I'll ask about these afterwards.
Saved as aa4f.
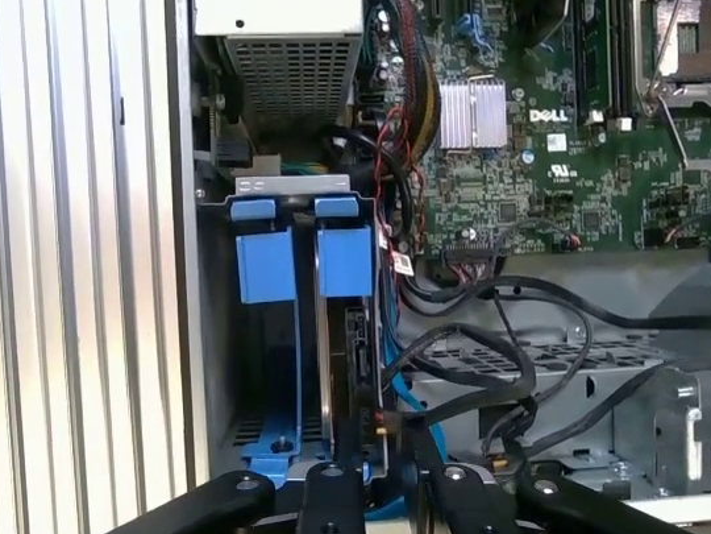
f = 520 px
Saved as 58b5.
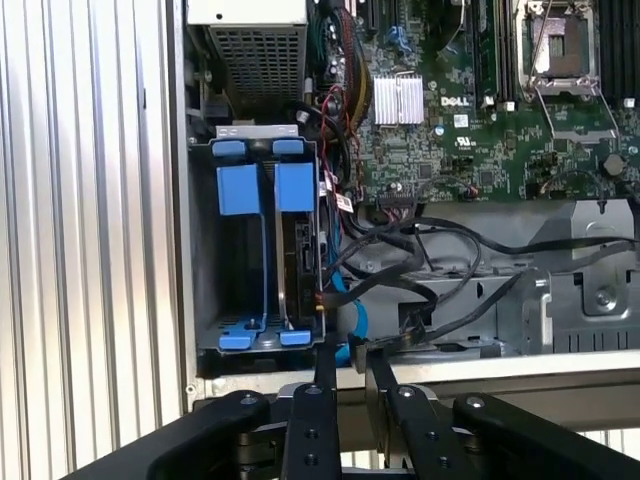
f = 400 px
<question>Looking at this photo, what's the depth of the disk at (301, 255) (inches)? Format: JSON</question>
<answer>{"answer_in": 8.7}</answer>
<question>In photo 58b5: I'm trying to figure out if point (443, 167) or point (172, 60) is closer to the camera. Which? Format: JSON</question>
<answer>{"answer": "point (172, 60)"}</answer>
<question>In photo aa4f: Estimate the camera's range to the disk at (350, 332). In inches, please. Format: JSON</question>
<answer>{"answer_in": 8.2}</answer>
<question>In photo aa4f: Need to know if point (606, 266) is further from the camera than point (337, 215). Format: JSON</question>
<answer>{"answer": true}</answer>
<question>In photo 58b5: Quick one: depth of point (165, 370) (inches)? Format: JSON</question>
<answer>{"answer_in": 14.0}</answer>
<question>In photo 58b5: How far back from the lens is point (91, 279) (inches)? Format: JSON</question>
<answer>{"answer_in": 13.8}</answer>
